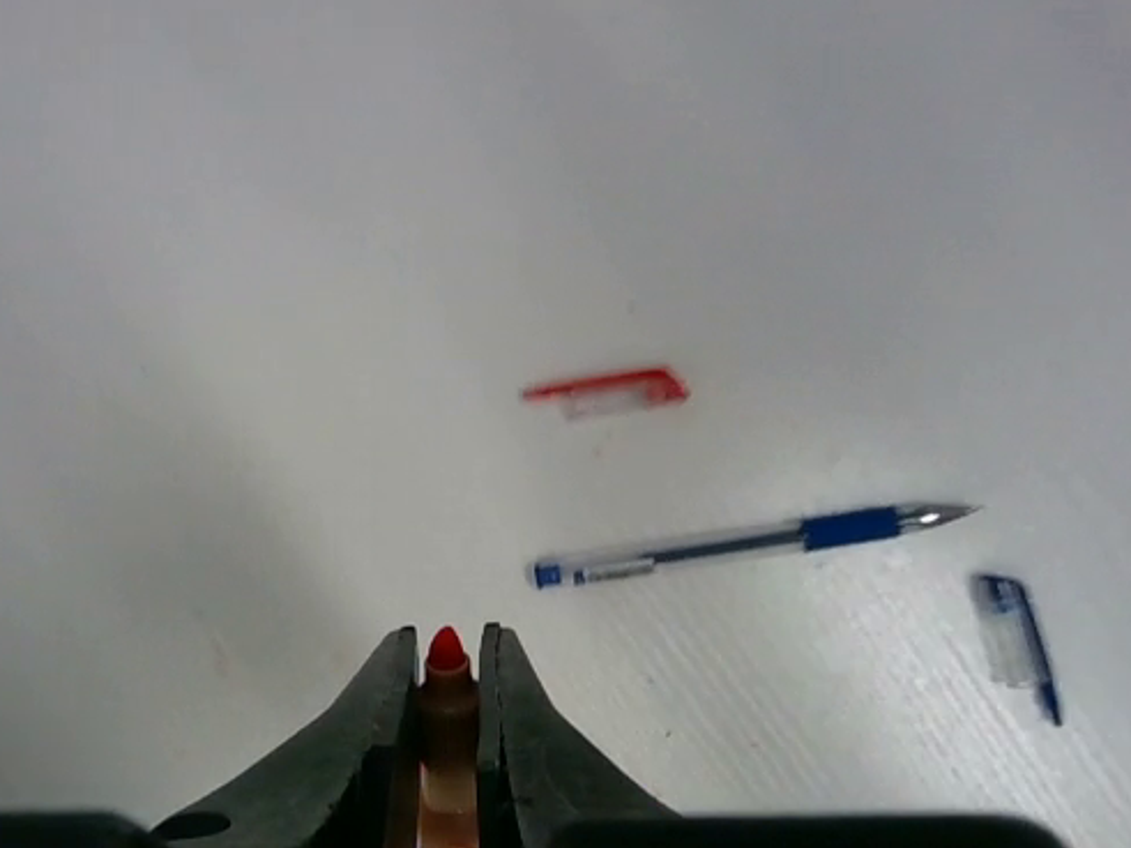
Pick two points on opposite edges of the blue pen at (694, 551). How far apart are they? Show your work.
Real size ≈ 13.1 cm
Endpoints: (533, 576), (975, 509)
Apparent size = √((975 − 533)² + (576 − 509)²) = 447 px
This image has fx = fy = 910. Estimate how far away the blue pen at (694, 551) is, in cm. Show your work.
Depth = focal length × real size / apparent size = 910 × 13.1 / 447 = 26.7 cm
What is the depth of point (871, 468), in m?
0.265
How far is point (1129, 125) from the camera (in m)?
0.258
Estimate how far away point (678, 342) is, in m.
0.267
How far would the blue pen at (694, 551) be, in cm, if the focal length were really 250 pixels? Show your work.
Depth = focal length × real size / apparent size = 250 × 13.1 / 447 = 7.3 cm
